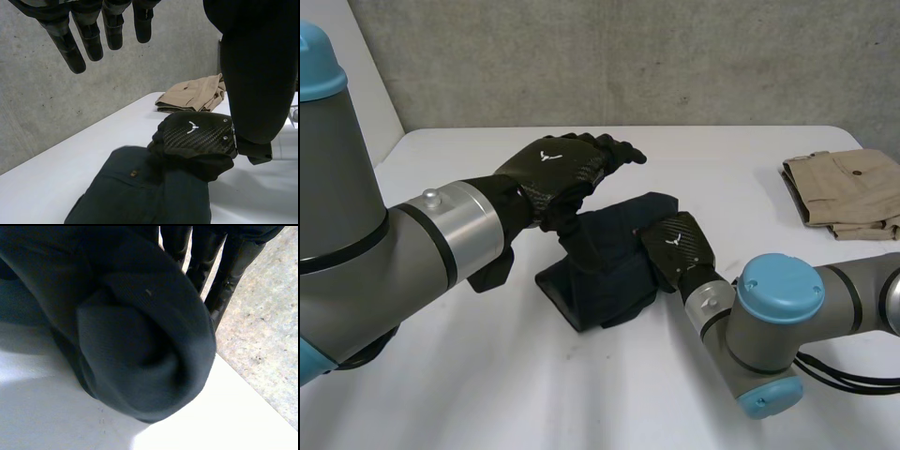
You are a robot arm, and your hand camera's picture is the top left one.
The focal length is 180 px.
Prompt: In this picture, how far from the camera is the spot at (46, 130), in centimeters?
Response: about 65.8 cm

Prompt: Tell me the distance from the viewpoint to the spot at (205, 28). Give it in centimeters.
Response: about 144.3 cm

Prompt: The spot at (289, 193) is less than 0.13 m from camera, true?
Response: no

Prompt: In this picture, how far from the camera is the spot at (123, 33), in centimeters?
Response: about 86.9 cm

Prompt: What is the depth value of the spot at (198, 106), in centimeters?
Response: about 59.2 cm

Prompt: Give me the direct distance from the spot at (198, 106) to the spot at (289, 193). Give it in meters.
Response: about 0.349 m

